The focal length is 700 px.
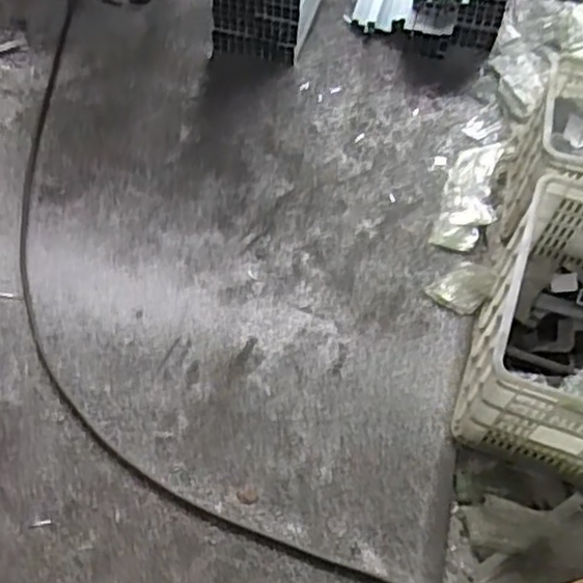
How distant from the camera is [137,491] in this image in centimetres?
138.3

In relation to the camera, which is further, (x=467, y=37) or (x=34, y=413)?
(x=467, y=37)

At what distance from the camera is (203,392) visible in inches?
60.02

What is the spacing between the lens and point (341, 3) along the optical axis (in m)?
2.152

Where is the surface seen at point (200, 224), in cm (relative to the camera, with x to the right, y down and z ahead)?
(-22.8, -15.9, 174.1)

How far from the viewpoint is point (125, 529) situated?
1.335m

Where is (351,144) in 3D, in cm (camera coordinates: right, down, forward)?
(14.5, -36.7, 187.7)

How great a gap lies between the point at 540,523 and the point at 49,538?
96.5cm

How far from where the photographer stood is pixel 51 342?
1.562 metres

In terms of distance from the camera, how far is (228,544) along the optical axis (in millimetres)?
1337

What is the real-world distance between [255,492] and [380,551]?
269 millimetres

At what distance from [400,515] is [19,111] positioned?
1.445 m

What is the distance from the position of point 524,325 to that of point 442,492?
38.4 cm

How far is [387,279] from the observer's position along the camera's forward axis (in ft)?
5.594

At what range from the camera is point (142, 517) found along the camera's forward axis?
4.424 ft

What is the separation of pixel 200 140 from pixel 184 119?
0.260 feet

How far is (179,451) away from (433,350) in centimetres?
60.0

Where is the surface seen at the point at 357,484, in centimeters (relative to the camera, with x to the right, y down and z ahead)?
(13.2, 40.0, 143.0)

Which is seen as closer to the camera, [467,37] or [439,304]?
[439,304]

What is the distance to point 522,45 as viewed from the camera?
2.101 metres

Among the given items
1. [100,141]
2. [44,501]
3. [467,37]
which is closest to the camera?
[44,501]

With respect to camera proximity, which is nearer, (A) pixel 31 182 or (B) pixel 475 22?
(A) pixel 31 182

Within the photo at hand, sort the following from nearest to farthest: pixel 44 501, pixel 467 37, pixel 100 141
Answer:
pixel 44 501 → pixel 100 141 → pixel 467 37
